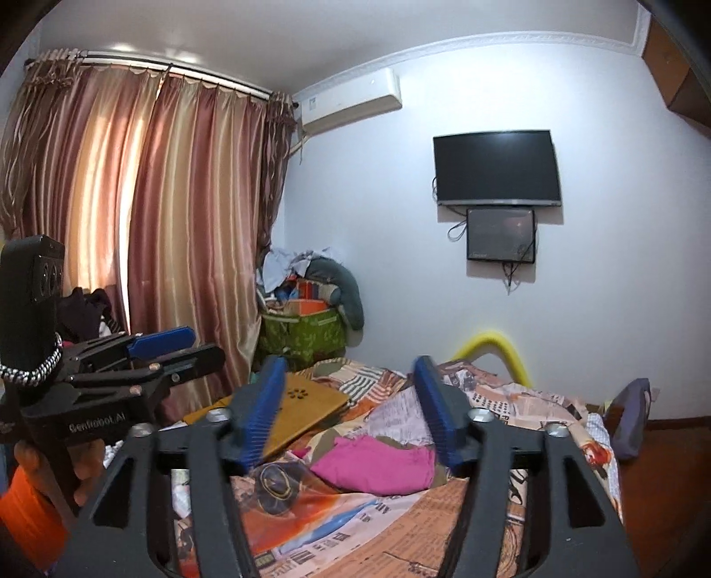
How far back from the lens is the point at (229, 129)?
Roughly 1.726 m
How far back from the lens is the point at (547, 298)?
Roughly 1.223 m
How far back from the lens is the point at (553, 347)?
Roughly 1.212 m
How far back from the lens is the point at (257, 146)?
Roughly 1.970 m
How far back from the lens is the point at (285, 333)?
Roughly 1.740 m
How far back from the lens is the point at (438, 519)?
Roughly 0.326 m
